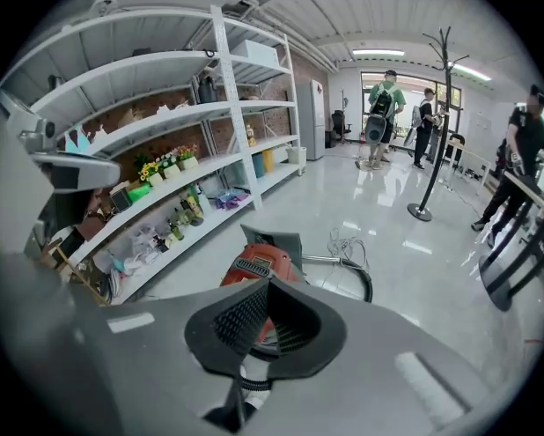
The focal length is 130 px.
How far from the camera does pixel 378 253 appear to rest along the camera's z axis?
72.2cm

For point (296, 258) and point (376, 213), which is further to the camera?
point (376, 213)

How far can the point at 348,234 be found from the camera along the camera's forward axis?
0.899m

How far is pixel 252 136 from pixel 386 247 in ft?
4.672

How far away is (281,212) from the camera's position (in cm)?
123.8

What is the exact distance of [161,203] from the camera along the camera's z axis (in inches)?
43.12

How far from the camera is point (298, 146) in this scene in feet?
5.317

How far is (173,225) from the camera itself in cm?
82.5

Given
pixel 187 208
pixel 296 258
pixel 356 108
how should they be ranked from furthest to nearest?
1. pixel 356 108
2. pixel 187 208
3. pixel 296 258

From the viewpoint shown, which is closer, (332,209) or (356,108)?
(332,209)

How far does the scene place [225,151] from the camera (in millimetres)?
1425

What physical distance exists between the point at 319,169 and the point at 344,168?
41.5 centimetres

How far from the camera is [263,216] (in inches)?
48.73

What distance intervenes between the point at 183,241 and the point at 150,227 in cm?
39.6

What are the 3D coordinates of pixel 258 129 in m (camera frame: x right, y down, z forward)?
(-0.206, -1.333, 1.775)

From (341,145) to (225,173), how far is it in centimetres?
366.4

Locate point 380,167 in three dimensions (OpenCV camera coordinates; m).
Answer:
(1.883, -0.880, 1.847)
